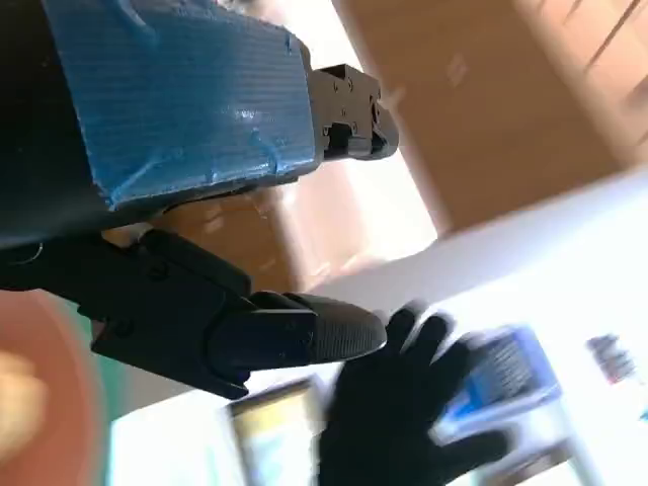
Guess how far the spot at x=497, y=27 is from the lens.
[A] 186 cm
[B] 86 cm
A
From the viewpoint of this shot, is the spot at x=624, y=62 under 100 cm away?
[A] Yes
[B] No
B
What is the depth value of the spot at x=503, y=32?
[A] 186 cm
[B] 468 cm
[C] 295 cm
A
